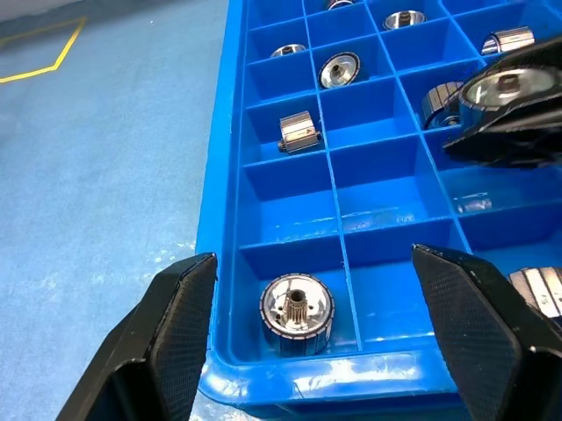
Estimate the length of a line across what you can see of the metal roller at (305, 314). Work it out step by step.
Actual size: about 3.3 cm
Edge pixels: (261, 314), (333, 314)
Size in the image = 333 - 261 = 72 px
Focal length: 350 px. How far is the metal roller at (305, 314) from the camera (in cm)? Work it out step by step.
Depth = focal length * actual size / size in the image = 350 * 3.3 / 72 = 16.0 cm
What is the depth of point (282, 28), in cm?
28.2
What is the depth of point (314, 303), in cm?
16.2
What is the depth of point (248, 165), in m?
0.211
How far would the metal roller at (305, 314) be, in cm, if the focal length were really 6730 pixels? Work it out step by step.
Depth = focal length * actual size / size in the image = 6730 * 3.3 / 72 = 308.5 cm
